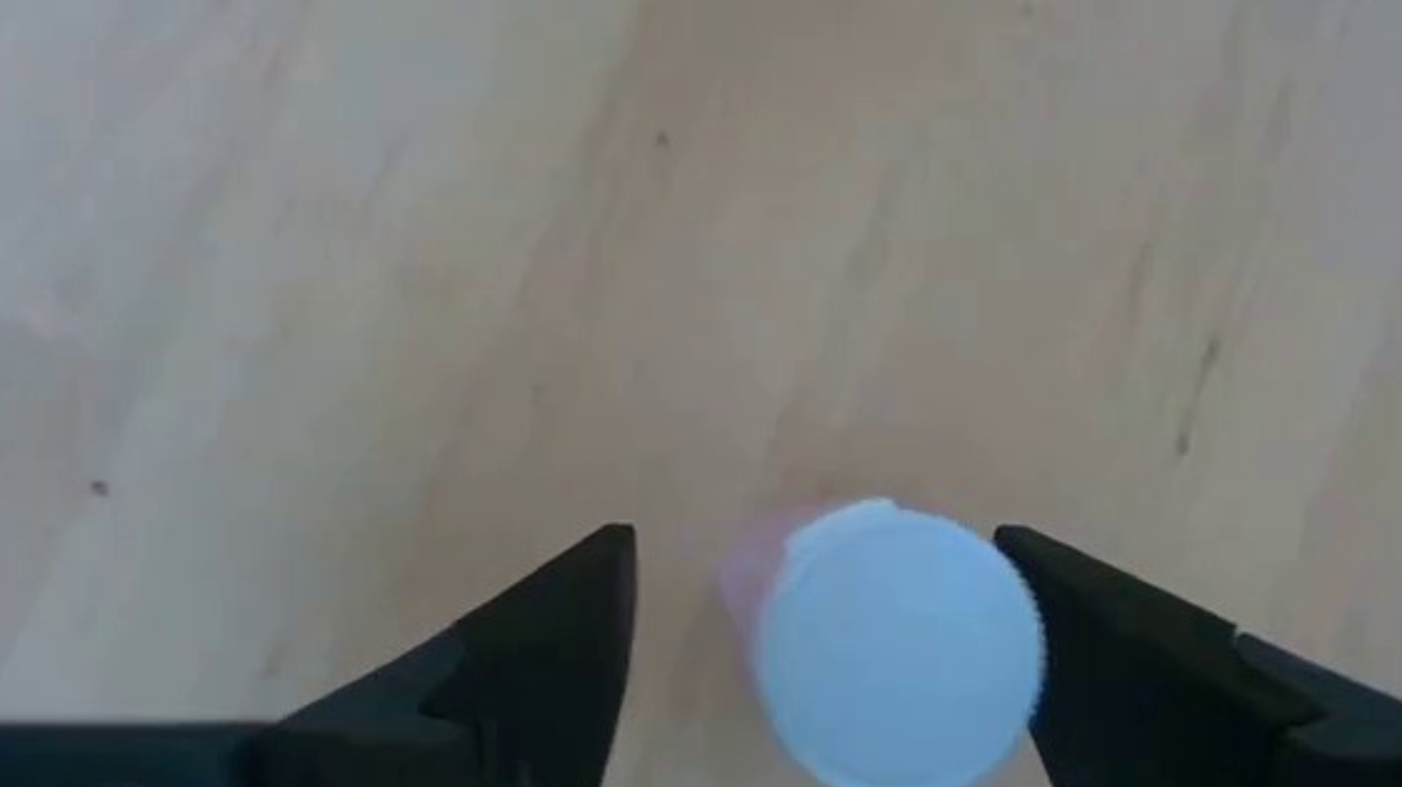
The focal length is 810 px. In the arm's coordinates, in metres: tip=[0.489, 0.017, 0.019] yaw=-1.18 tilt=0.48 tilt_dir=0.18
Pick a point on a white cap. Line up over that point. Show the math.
White cap: at (900, 655)
Going straight down, the gripper lands at: (818, 578)
Error right in the image ~ 0.000 m
Error up in the image ~ -0.004 m
Image right, in the arm's axes = (cos(yaw), sin(yaw)) = (cos(-1.18), sin(-1.18)) = (0.381, -0.925)
Image up, in the arm's axes = (-sin(yaw), cos(yaw)) = (0.925, 0.381)
Move = error right * image right + error up * image up = 0.000 * (0.381, -0.925) + (-0.004) * (0.925, 0.381) = (-0.004, -0.002) m
Goal = tip + move = (0.489, 0.017) + (-0.004, -0.002) = (0.485, 0.015) m
Distance to move = sqrt((-0.004)**2 + (-0.002)**2) = 0.004 m
Lined up before moving (within 0.02 m)? 0.004 < 0.02, so yes
